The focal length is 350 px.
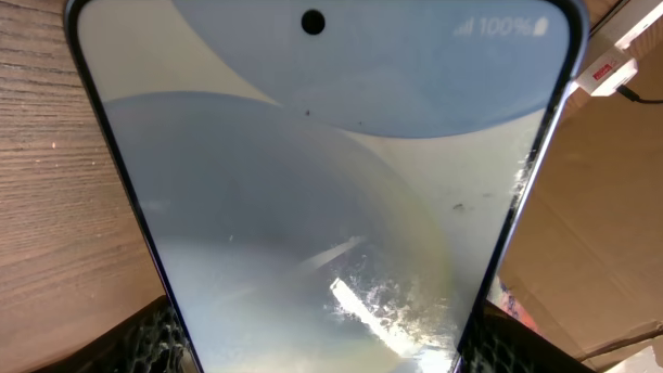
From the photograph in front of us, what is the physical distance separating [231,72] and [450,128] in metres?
0.038

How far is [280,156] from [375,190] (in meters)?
0.019

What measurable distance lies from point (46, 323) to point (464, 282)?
0.986ft

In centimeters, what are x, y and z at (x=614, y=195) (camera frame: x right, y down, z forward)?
(60.2, 2.0, 74.8)

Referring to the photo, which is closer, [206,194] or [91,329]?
[206,194]

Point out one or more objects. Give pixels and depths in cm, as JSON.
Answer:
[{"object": "socket", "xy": [620, 52], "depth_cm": 38.6}, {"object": "lit phone", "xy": [327, 188], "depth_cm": 6.8}]

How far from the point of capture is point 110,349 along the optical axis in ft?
0.207

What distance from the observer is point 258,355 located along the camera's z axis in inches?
3.74

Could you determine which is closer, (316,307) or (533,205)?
(316,307)

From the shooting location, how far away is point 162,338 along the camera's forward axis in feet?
0.263

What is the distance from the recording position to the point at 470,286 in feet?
0.258

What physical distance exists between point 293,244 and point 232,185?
18 millimetres

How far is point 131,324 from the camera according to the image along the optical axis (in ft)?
0.240

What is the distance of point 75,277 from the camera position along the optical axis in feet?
0.732

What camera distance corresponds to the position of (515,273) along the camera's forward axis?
0.910 m

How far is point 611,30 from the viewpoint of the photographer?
1.280ft

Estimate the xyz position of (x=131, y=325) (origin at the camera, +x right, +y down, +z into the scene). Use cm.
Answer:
(-4.2, 2.9, 7.3)

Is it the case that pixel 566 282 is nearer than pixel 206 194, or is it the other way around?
pixel 206 194
